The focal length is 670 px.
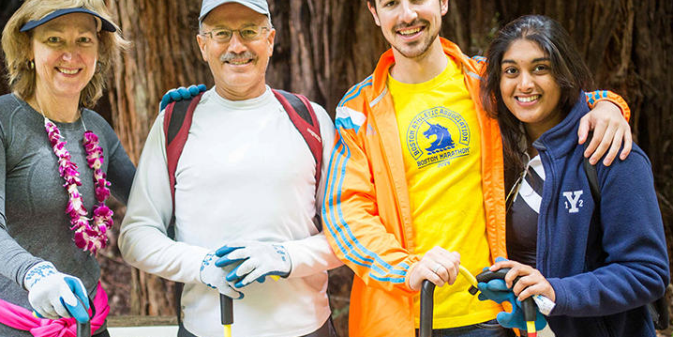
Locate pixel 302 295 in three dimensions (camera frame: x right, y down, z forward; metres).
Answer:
(-0.12, 0.45, 2.35)

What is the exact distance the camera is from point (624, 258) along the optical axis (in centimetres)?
207

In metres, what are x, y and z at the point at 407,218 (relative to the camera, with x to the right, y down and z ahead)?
(0.24, 0.17, 2.28)

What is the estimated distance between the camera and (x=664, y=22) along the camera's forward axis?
197 inches

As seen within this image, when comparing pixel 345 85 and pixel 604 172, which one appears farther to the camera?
pixel 345 85

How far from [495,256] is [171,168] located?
46.4 inches

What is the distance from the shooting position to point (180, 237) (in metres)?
2.39

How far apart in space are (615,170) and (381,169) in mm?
719

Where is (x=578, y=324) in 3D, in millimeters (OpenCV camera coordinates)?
(763, 495, 2182)

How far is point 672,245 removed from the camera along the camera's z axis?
4.71 metres

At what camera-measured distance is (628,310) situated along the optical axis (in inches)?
84.1

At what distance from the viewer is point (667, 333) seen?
168 inches

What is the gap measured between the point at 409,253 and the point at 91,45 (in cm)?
133

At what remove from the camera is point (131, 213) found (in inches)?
93.1

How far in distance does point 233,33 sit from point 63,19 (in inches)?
23.5

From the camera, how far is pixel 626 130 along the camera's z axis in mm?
2139

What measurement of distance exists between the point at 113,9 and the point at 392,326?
2.21 metres

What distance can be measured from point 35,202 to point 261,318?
867 mm

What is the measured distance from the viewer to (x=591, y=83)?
2.36 meters

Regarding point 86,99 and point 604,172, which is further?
point 86,99

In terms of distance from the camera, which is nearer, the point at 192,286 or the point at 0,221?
the point at 0,221

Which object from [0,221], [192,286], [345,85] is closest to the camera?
[0,221]

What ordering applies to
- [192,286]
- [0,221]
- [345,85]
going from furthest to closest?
[345,85] > [192,286] > [0,221]
